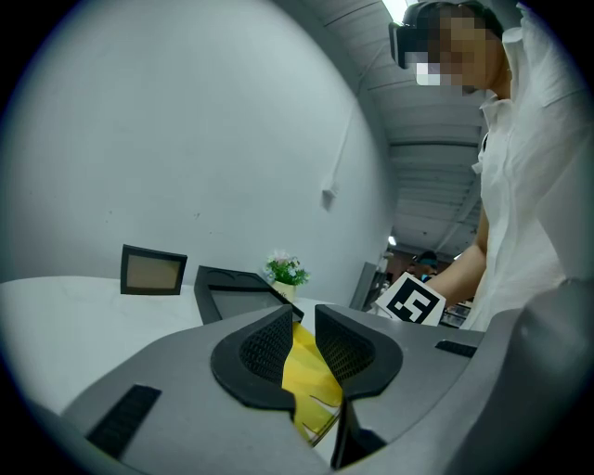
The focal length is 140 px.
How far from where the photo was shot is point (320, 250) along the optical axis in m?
0.811

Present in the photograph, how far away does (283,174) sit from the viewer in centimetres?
53.5

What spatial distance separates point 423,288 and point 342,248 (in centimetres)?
87.3

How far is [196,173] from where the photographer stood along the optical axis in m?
0.331

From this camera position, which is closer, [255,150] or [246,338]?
[246,338]

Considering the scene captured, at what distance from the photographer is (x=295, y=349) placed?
0.913ft

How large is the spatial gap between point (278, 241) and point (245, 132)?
1.420ft

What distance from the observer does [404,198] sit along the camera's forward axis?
2.329 metres

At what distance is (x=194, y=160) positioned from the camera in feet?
1.040

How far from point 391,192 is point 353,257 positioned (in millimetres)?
1290

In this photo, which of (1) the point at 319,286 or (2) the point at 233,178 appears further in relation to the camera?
(1) the point at 319,286

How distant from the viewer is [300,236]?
2.196 feet

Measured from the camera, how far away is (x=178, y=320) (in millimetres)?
220

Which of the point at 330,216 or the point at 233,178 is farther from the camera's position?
the point at 330,216

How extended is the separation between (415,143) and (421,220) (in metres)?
2.203

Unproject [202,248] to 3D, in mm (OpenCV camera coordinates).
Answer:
(-298, 35, 386)

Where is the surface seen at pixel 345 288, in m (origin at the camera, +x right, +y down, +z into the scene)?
(0.433, 0.483, 1.216)

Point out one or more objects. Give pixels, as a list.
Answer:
- yellow drawer (311,377)
